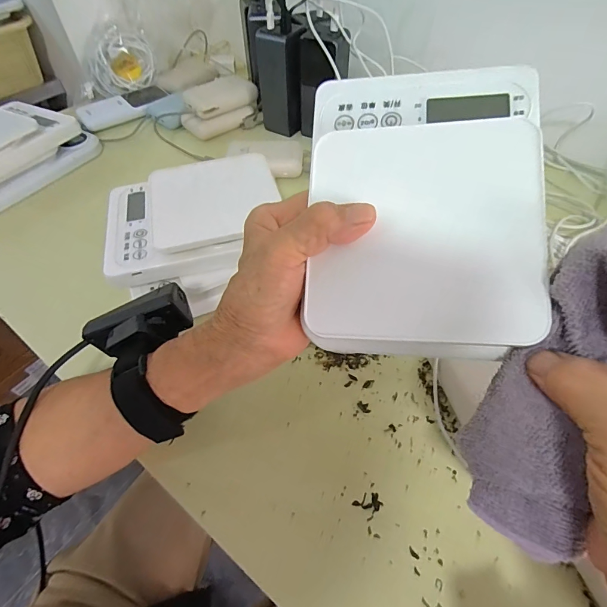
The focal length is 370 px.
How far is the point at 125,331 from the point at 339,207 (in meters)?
0.165

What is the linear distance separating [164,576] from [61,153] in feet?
1.859

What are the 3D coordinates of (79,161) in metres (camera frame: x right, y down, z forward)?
(-0.324, -0.206, 0.543)

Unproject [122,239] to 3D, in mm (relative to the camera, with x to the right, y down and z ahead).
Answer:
(-173, -61, 358)

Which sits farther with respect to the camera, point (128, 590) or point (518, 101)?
point (128, 590)

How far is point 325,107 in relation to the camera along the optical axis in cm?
24.6

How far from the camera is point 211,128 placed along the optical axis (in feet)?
1.856

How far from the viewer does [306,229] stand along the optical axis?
20.0 centimetres

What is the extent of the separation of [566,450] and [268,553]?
7.50 inches

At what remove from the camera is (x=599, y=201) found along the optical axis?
1.540 feet

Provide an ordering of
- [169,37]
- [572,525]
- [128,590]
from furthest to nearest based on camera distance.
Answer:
[169,37], [128,590], [572,525]

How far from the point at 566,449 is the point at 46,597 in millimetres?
553

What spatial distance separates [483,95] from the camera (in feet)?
0.750

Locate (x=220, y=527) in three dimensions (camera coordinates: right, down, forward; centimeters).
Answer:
(-5.7, 15.4, 25.8)

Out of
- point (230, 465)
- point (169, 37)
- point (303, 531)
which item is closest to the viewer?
point (303, 531)

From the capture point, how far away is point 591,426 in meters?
0.149

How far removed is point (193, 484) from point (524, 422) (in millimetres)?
222

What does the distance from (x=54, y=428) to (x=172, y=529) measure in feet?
1.030

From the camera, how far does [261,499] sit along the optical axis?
0.270m

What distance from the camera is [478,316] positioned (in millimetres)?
192

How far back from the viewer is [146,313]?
0.850 feet

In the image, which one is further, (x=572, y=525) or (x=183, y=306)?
(x=183, y=306)

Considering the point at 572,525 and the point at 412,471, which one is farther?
the point at 412,471
